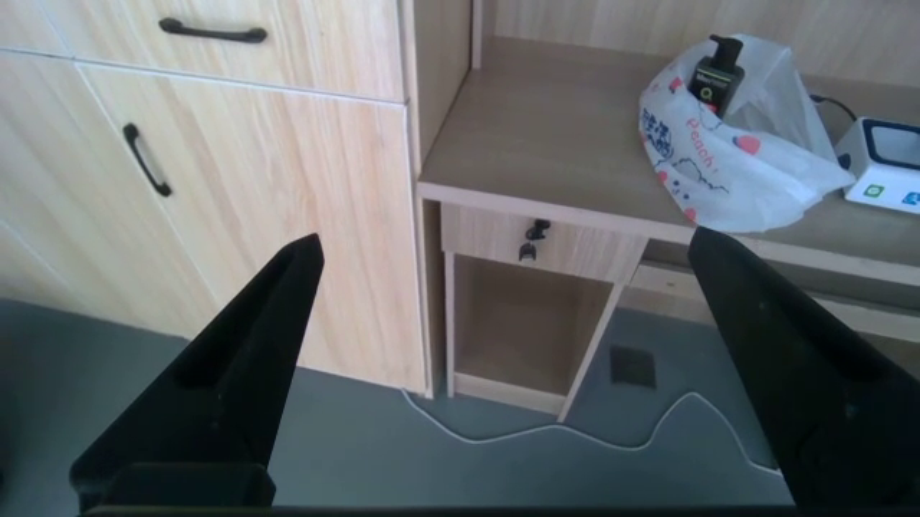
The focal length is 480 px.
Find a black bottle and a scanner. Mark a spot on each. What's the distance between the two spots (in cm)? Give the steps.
Black bottle: pixel (715, 79), depth ≈ 62.7 cm
Scanner: pixel (889, 148), depth ≈ 58.0 cm
Offset in the image plane ≈ 21.3 cm
Depth offset = 62.7 − 58.0 = 4.7 cm
Total distance = √(offset in the image plane² + depth offset²) = √(21.3² + 4.7²) = 21.8 cm
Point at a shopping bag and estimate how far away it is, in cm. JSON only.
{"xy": [748, 151], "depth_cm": 52.0}
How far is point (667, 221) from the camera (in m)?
0.57
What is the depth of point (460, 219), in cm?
64.5
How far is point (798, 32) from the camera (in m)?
0.75
